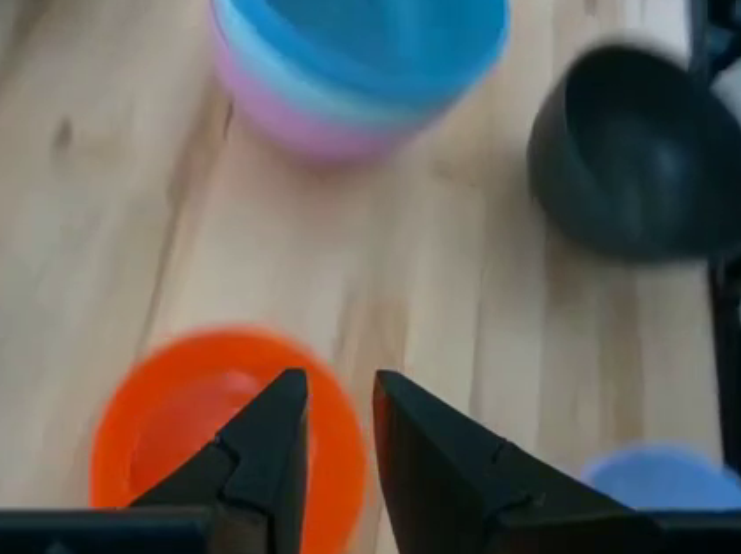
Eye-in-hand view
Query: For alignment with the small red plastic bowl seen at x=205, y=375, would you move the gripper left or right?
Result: Left
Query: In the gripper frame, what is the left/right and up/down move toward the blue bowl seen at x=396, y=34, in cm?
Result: 5.0 cm right, 8.4 cm up
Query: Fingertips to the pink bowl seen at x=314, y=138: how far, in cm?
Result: About 20.0 cm
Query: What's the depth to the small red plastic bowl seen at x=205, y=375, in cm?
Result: About 27.6 cm
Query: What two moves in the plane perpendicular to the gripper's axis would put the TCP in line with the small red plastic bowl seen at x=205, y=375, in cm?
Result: 5.2 cm left, 7.6 cm down
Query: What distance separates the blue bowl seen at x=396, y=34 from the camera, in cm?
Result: About 32.4 cm
